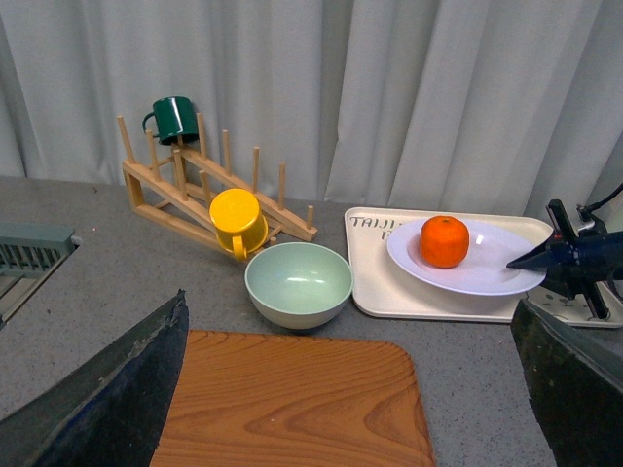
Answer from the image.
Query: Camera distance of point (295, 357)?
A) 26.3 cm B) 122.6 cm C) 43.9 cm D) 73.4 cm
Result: C
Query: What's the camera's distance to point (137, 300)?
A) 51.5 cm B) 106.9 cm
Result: A
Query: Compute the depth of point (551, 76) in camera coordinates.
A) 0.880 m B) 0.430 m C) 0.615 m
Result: C
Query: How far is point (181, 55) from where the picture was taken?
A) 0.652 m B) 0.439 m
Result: A
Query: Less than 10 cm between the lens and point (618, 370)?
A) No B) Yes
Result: B
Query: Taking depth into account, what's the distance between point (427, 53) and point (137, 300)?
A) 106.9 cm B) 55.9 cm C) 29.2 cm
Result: B
